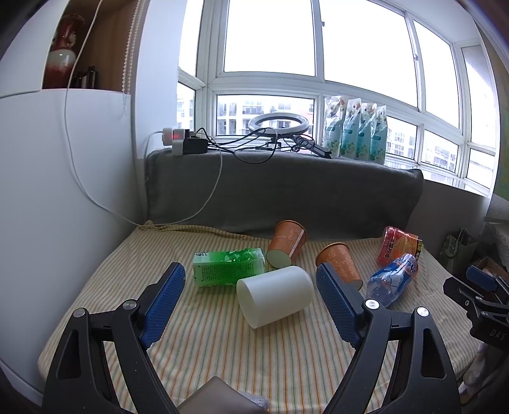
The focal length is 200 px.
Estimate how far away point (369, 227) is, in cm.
50.5
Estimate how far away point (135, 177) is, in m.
0.511
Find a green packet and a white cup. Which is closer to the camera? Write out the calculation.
Green packet: pixel (214, 267), depth ≈ 29.7 cm
White cup: pixel (269, 296), depth ≈ 22.8 cm
Comparison: 22.8 < 29.7
Answer: white cup
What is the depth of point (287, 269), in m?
0.272
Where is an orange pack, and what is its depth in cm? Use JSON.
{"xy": [398, 242], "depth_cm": 32.1}
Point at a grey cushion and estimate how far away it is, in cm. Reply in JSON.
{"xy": [342, 197], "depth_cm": 48.1}
